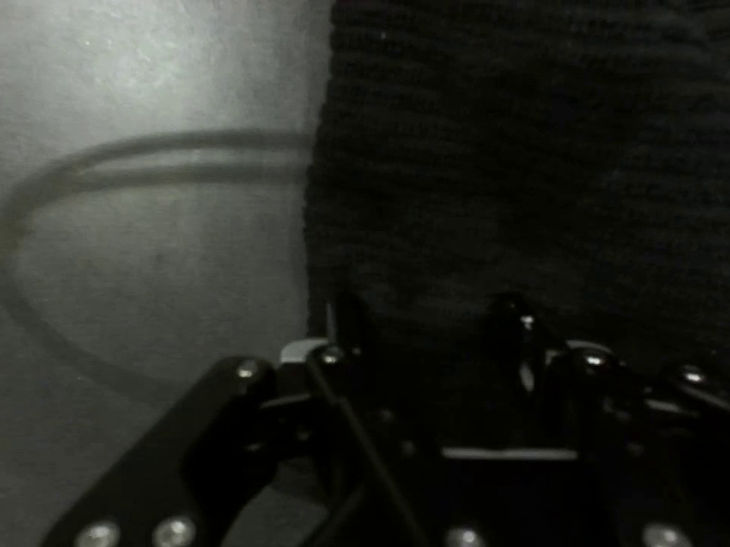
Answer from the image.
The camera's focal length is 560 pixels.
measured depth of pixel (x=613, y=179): 15.7 cm
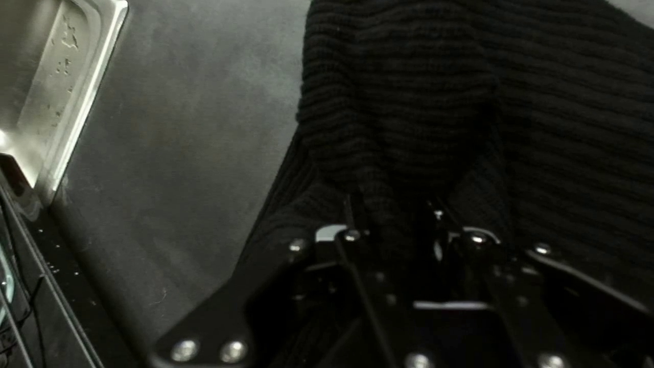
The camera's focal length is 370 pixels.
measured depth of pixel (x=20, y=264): 30.9 cm
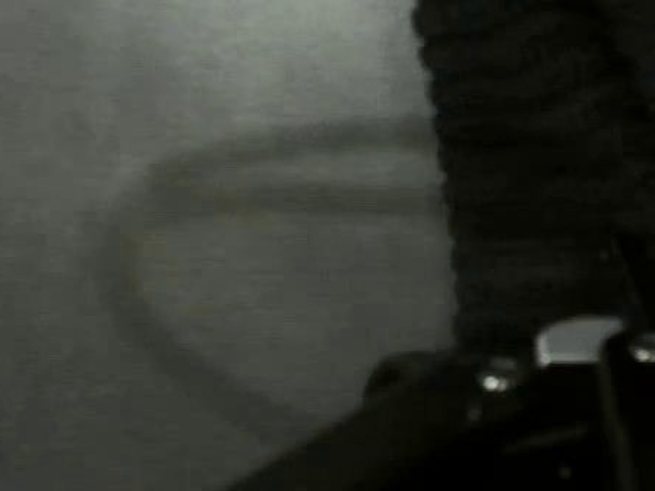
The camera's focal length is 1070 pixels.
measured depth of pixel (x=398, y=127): 19.1 cm
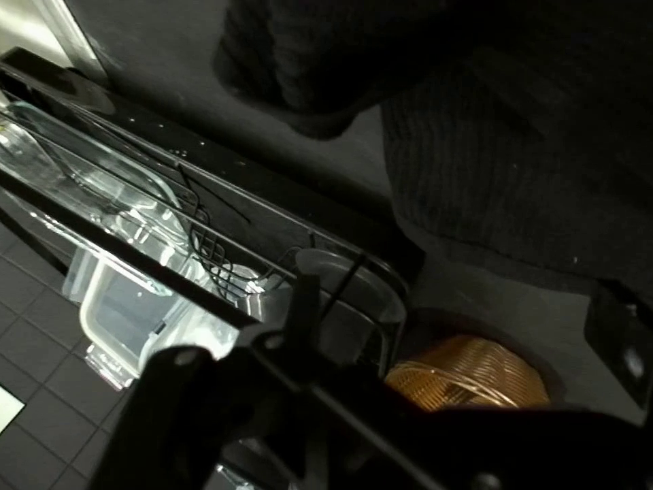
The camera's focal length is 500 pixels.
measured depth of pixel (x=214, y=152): 34.5 cm
